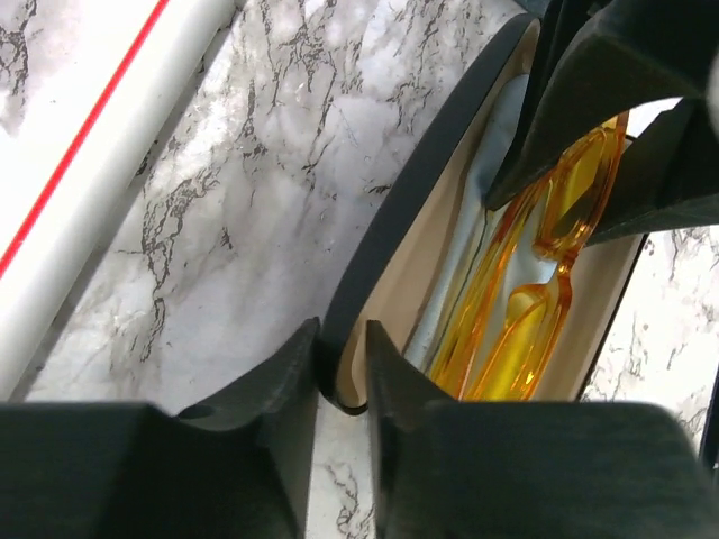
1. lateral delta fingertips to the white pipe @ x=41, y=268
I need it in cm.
left: 7.6
